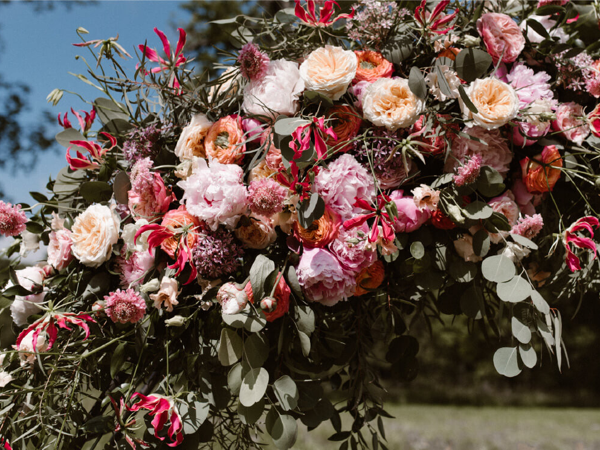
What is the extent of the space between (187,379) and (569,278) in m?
0.82

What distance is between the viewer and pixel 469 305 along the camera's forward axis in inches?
43.5

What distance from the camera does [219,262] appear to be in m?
1.06

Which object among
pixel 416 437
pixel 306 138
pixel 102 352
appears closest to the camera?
pixel 306 138

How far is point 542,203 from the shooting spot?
1.18m

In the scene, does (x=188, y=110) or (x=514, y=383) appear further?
(x=514, y=383)

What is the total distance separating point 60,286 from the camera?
125cm

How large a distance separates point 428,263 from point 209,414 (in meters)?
0.56

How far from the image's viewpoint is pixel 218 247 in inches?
41.7

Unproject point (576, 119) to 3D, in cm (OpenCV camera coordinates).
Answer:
(59, -23, 112)

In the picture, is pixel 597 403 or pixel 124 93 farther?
pixel 597 403

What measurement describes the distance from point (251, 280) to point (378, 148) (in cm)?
36

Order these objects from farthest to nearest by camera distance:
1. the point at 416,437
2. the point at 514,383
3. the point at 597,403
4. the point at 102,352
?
the point at 514,383 > the point at 597,403 > the point at 416,437 > the point at 102,352

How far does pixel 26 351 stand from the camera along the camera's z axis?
3.49ft

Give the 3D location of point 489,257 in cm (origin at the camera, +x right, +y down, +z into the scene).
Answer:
(38, 6, 106)

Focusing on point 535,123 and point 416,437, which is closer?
point 535,123

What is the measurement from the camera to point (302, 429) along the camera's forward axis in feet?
16.6

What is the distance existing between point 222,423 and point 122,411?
11.1 inches

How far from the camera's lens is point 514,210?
108 cm

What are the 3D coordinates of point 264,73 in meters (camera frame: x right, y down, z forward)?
(-0.07, -0.31, 1.13)

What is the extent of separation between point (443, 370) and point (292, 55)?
17.6 meters

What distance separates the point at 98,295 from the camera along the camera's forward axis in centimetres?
120

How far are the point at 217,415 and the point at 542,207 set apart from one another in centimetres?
85
